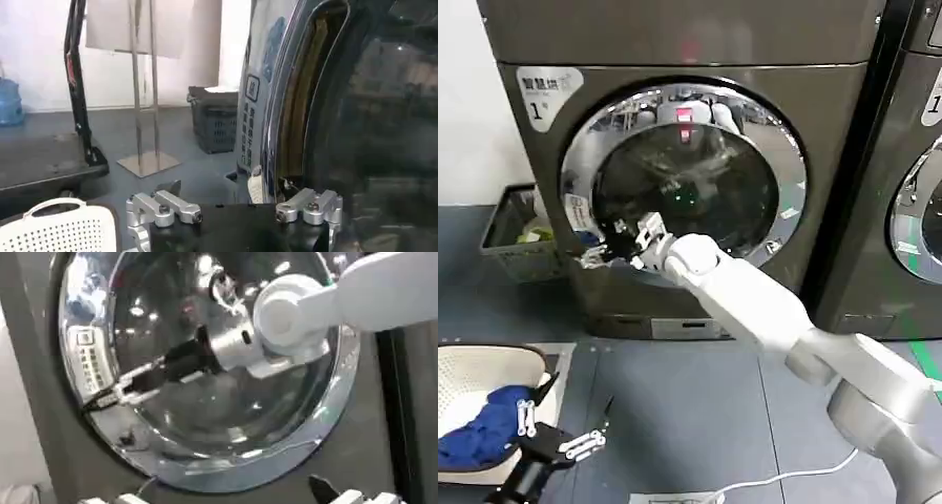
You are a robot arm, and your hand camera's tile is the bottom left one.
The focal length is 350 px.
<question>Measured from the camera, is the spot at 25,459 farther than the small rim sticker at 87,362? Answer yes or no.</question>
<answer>yes</answer>
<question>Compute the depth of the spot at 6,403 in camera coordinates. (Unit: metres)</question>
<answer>1.241 meters</answer>
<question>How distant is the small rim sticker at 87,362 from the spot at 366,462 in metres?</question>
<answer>0.614 meters</answer>
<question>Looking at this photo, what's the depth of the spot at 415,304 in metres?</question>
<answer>0.337 meters</answer>
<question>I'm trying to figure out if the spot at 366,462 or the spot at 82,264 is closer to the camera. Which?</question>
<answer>the spot at 82,264</answer>
